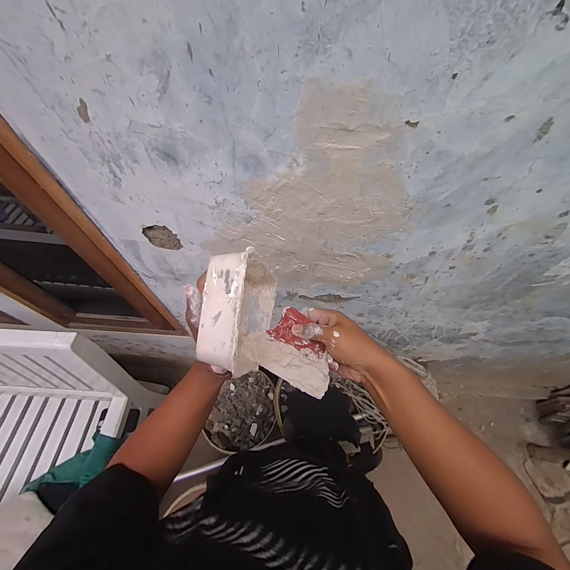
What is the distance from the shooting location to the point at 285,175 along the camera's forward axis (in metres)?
0.388

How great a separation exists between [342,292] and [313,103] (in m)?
0.433

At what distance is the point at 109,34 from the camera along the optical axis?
26.7 centimetres

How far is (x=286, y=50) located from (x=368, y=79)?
0.292 ft

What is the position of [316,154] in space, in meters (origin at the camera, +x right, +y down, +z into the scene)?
(0.042, -0.173, 0.358)

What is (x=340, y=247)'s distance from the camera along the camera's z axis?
514 millimetres

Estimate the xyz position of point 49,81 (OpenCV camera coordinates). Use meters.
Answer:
(-0.267, -0.231, 0.307)

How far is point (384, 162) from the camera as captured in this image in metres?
0.361

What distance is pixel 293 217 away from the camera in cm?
45.7

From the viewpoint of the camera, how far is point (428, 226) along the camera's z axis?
454 mm

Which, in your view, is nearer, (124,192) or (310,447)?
(124,192)

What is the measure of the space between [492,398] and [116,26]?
72.34 inches

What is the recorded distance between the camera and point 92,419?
1.036m

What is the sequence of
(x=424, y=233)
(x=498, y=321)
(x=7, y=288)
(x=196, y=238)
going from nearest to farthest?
(x=424, y=233) < (x=196, y=238) < (x=498, y=321) < (x=7, y=288)

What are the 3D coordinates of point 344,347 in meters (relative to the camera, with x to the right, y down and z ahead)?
(0.074, 0.078, 0.337)

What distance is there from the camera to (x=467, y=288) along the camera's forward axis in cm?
61.0

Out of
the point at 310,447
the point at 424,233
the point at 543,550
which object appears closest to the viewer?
the point at 543,550

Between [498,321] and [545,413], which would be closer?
[498,321]

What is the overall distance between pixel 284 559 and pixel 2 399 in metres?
1.427

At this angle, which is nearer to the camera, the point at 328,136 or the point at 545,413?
the point at 328,136

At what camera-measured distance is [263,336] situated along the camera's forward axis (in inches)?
14.40

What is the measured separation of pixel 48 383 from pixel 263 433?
909 millimetres

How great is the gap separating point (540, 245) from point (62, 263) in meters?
1.652
